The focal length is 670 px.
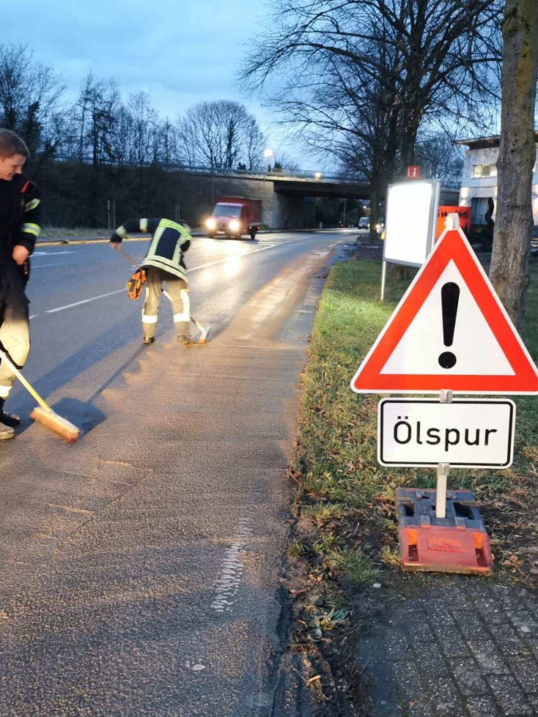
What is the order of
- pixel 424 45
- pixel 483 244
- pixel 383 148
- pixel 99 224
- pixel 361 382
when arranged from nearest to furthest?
pixel 361 382 → pixel 424 45 → pixel 383 148 → pixel 483 244 → pixel 99 224

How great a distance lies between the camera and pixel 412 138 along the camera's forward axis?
17059 mm

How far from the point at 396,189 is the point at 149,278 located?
19.2 ft

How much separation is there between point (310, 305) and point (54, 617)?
10759 millimetres

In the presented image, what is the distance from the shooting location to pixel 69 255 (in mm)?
23032

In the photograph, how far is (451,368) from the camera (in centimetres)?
319

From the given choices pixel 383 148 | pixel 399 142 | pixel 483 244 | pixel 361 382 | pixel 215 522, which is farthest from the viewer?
pixel 483 244

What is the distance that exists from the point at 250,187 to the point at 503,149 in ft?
224

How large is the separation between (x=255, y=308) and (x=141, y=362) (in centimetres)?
499

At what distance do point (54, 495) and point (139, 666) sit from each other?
5.91ft

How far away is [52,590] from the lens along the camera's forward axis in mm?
3094

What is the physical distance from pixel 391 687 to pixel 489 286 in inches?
70.9

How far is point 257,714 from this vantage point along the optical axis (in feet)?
7.69

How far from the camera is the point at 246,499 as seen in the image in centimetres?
415

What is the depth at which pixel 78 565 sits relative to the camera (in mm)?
3321

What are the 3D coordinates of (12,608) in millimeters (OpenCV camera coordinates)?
(-1127, 1099, 2941)

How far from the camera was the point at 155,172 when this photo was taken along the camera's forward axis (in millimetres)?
56563

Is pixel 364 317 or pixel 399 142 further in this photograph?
pixel 399 142

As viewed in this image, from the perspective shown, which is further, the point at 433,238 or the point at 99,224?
the point at 99,224

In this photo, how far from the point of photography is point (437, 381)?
3.21 m

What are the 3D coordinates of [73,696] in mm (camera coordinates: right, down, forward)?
(-703, 1220, 2411)

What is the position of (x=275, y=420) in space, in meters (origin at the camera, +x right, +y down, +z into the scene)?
(0.06, 0.54, 5.76)

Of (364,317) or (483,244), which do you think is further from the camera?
(483,244)
